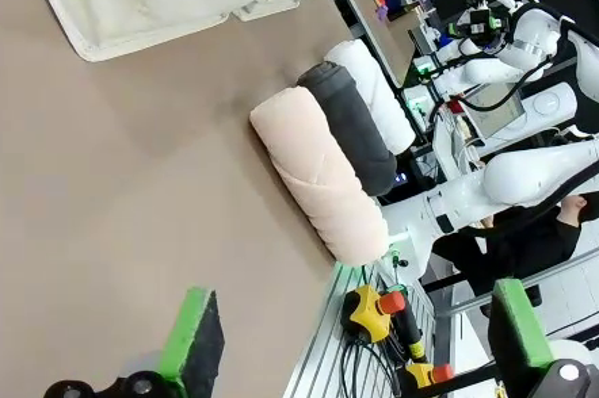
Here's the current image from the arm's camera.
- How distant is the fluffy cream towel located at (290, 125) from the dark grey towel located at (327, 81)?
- 16.5 cm.
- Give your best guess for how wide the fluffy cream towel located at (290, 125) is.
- 7.1 cm.
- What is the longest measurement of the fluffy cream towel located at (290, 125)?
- 21.6 cm.
